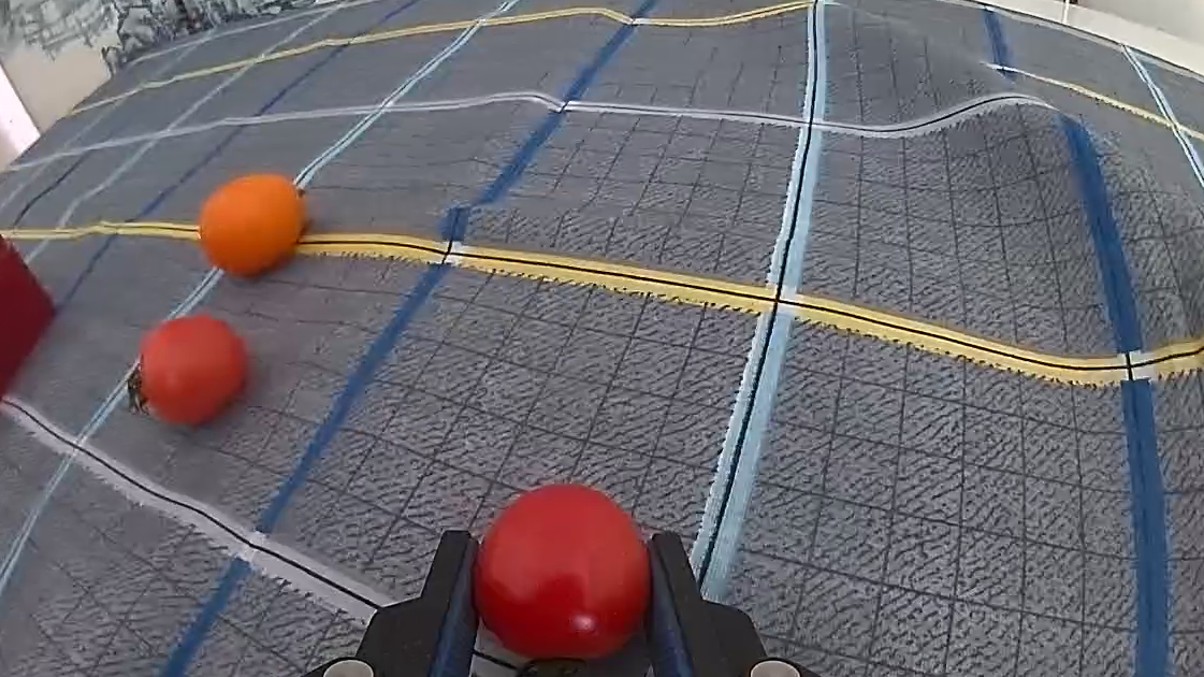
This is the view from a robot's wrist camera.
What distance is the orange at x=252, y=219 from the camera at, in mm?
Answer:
about 209mm
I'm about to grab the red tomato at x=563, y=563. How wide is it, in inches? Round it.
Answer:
about 1in
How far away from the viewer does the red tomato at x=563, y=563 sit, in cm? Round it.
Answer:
about 10cm
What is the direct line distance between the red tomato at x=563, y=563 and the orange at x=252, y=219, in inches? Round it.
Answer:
about 7in
